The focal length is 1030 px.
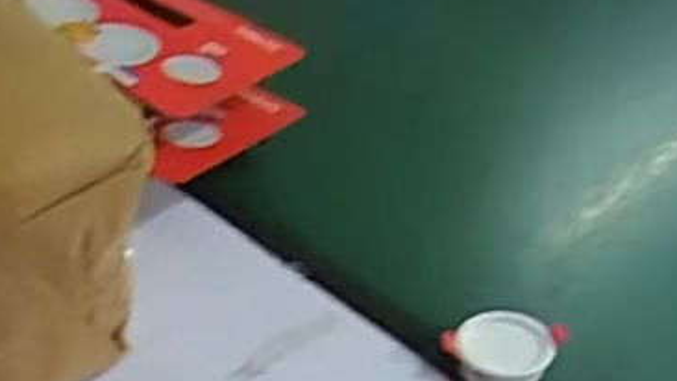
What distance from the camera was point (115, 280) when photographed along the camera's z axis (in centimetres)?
70.3

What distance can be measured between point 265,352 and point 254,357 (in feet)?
0.038

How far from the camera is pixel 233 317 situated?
825 millimetres

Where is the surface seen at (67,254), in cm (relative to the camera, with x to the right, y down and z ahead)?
(-17.4, 4.1, 65.4)

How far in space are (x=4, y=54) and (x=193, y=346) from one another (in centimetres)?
25.9

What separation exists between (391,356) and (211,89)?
293 mm

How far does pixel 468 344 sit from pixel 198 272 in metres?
0.230

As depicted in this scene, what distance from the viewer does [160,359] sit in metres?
0.765

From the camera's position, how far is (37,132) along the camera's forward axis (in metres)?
0.633

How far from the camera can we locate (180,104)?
2.958ft

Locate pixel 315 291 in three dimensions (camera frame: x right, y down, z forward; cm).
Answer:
(-2.0, 8.5, 86.8)

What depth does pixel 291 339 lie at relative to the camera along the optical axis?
82.4cm

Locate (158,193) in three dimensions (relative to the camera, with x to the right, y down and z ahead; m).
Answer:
(-0.160, 0.003, 0.910)

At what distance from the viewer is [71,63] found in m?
0.707

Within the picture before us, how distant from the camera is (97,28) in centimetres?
93.9

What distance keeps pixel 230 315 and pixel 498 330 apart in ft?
0.694

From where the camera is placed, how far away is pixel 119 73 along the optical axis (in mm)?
884
